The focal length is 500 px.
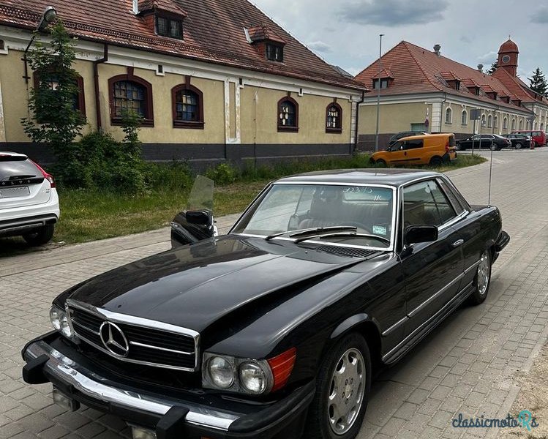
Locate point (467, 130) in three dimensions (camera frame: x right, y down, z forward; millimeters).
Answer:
(19454, -8953, 49906)

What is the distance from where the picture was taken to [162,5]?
60.8 feet

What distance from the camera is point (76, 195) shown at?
1267 cm

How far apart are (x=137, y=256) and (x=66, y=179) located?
6.78m

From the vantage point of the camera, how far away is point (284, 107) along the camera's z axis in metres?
23.8

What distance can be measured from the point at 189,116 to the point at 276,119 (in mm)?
5126

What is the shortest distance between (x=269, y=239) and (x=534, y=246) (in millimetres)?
6304

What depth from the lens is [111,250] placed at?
8500 millimetres

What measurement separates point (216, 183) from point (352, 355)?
1592 centimetres

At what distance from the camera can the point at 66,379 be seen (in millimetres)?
2689

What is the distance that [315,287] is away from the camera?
9.53ft

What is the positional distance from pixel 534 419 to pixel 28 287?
227 inches

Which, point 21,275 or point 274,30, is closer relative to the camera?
point 21,275

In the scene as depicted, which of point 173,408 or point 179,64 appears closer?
point 173,408

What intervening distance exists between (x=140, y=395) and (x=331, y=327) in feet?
3.38

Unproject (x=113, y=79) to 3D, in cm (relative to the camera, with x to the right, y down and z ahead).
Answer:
(-534, -465, 1645)

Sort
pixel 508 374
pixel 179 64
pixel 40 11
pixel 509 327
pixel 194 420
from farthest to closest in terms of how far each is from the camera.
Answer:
pixel 179 64 → pixel 40 11 → pixel 509 327 → pixel 508 374 → pixel 194 420

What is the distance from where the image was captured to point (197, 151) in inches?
770

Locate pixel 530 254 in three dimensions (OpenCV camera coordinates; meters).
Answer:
(4.07, 0.56, 7.84)

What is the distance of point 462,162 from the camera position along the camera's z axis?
93.1ft

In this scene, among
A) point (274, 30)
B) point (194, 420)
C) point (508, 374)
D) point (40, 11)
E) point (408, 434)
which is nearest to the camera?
point (194, 420)

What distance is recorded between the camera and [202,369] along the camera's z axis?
94.0 inches

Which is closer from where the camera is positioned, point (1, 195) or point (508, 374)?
point (508, 374)
